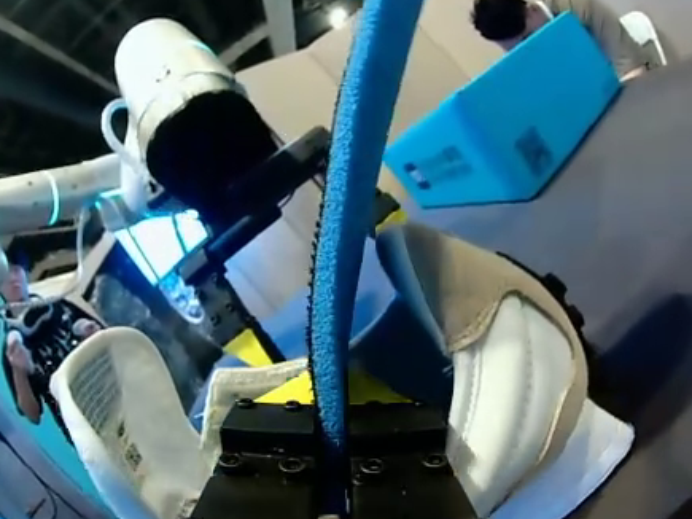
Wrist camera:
farther item, the spot at pixel 373,64 vs the spot at pixel 476,214 ... the spot at pixel 476,214
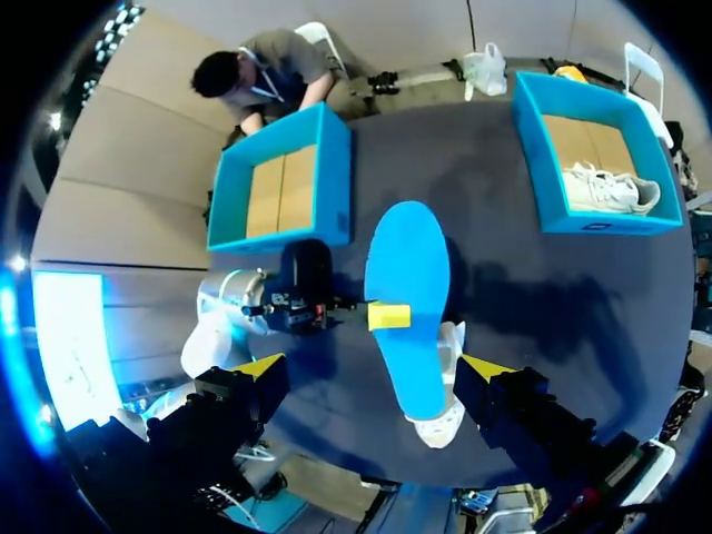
farther item, the spot at pixel 298,383 vs the spot at pixel 296,460 ... the spot at pixel 296,460
